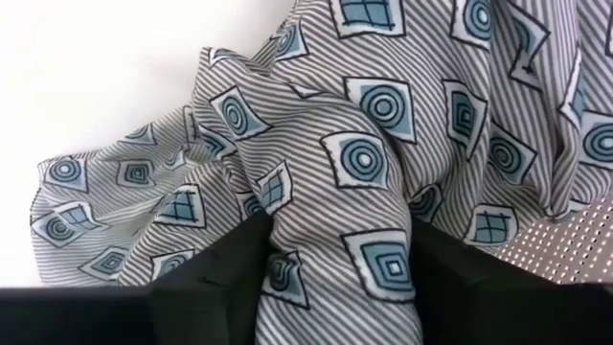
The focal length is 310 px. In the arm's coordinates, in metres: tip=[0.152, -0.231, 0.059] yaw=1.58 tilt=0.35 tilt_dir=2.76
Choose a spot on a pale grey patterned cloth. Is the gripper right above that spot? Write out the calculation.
Pale grey patterned cloth: pixel (364, 143)
Where the gripper would land: (335, 225)
Gap right in the image ≈ 0.000 m
Gap up in the image ≈ 0.027 m
Image right, in the arm's axes = (cos(yaw), sin(yaw)) = (cos(1.58), sin(1.58)) = (-0.009, 1.000)
Image up, in the arm's axes = (-sin(yaw), cos(yaw)) = (-1.000, -0.009)
Move = gap right × image right + gap up × image up = 0.000 × (-0.009, 1.000) + 0.027 × (-1.000, -0.009) = (-0.027, 0.000) m
Goal = tip + move = (0.152, -0.231) + (-0.027, 0.000) = (0.125, -0.231) m
Distance to move = √((-0.027)² + 0.000²) = 0.027 m
Lined up (within 0.02 m)? 0.027 ≥ 0.02, so no
